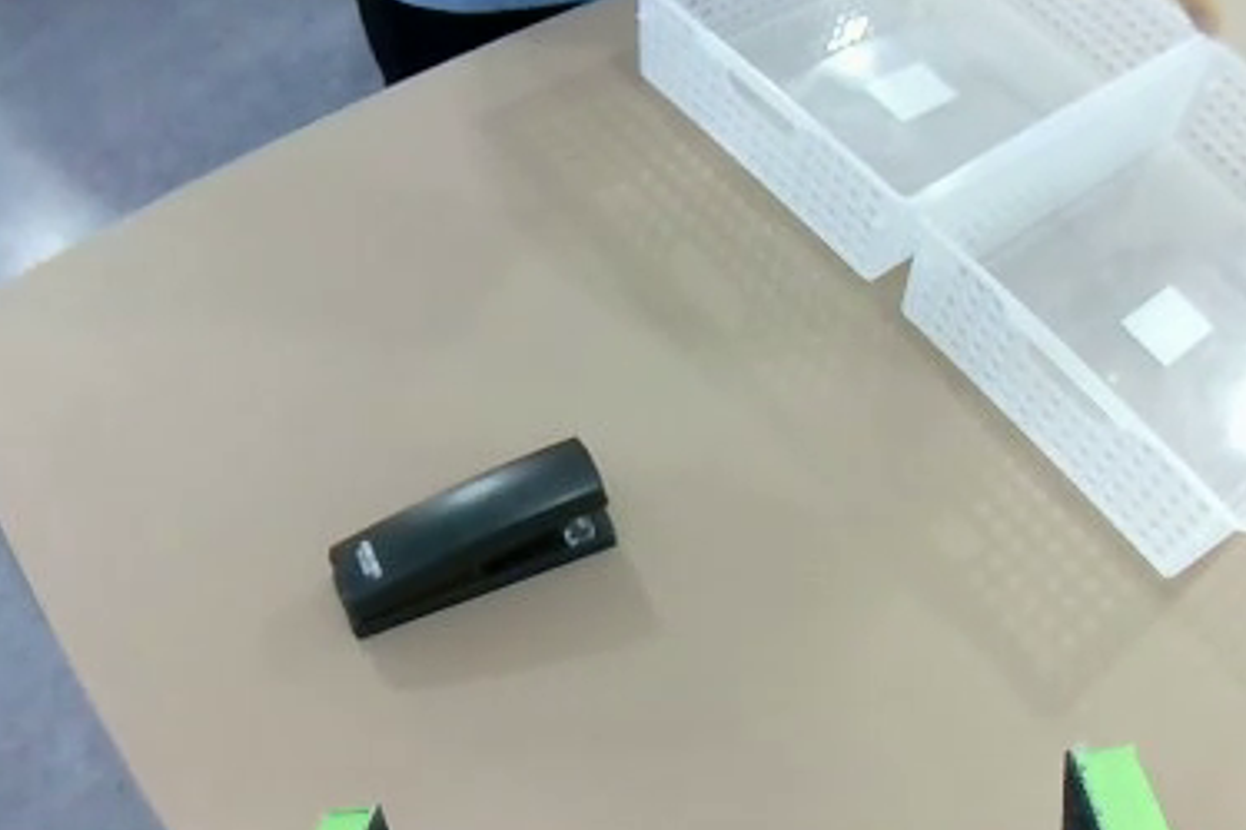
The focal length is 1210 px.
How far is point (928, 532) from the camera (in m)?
0.545
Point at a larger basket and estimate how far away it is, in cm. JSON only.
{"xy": [1071, 403], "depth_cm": 52.9}
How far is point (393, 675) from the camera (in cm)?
48.7
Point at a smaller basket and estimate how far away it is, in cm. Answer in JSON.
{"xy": [752, 97], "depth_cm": 59.4}
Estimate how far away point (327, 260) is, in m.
0.592
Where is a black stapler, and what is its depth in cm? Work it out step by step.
Position in the image: (476, 542)
Edges: (338, 587), (602, 488)
Size in pixels = √((602 − 338)² + (587 − 488)²) = 282 px
True size ≈ 11.4 cm
Depth = focal length × true size ÷ size in pixels = 1210 × 11.4 ÷ 282 = 48.9 cm
